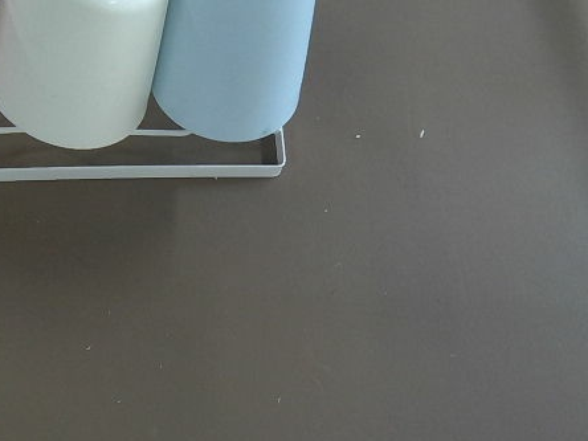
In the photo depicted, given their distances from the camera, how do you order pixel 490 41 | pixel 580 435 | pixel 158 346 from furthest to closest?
pixel 490 41
pixel 580 435
pixel 158 346

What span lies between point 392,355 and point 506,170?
161mm

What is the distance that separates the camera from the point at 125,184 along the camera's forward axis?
367 mm

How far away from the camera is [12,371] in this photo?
0.315 metres

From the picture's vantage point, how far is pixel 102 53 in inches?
9.57

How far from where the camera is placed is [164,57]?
273mm

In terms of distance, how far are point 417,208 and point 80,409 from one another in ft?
0.794

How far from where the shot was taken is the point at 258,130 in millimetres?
297

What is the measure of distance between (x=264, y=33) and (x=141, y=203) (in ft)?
0.493

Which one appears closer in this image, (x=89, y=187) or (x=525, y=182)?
(x=89, y=187)

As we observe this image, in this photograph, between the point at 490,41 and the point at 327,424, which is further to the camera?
the point at 490,41

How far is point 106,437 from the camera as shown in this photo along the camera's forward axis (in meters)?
0.315

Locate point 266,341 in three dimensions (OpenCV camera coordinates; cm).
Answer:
(-1.6, 7.0, 35.5)

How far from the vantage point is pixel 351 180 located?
0.406 meters

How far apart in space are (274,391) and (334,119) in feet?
0.603

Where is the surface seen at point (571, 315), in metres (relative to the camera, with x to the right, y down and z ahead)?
(0.182, 0.063, 0.412)

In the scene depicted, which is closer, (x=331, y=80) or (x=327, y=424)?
(x=327, y=424)

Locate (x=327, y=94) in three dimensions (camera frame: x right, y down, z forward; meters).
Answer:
(0.023, -0.085, 0.425)

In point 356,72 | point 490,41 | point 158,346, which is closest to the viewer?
point 158,346

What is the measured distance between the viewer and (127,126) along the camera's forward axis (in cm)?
28.8

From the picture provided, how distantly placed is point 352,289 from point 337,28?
190mm

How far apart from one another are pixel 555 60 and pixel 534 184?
0.111 m

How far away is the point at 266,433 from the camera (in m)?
0.337
